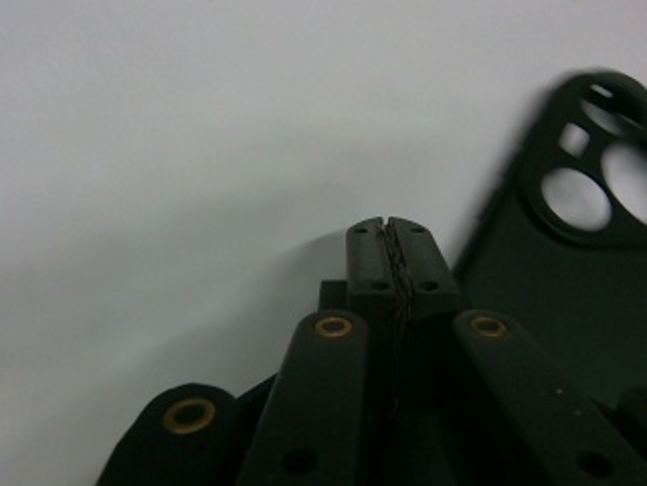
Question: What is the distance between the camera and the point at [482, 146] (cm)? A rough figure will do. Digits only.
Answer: 13

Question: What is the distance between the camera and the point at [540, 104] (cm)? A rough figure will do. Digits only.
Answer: 14

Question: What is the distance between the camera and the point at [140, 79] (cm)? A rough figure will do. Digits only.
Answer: 13

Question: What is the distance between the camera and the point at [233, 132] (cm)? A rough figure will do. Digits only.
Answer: 13

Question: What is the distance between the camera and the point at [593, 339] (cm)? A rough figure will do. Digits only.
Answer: 10

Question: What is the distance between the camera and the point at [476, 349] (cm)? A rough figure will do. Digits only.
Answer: 6

